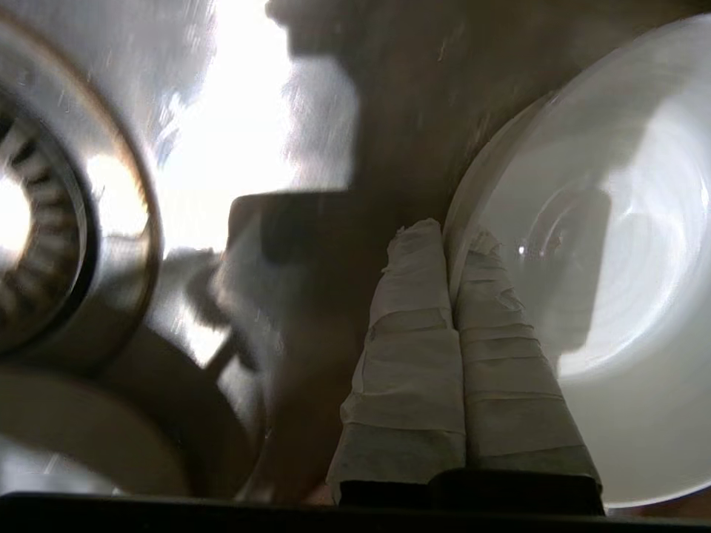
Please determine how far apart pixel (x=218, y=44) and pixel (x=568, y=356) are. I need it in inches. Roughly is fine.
Around 7in
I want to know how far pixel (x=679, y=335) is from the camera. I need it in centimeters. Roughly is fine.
Around 18cm
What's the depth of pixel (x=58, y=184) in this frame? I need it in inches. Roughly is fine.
Around 6in
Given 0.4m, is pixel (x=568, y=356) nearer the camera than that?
Yep
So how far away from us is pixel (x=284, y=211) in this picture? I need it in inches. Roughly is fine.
Around 6in
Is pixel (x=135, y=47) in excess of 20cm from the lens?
Nope
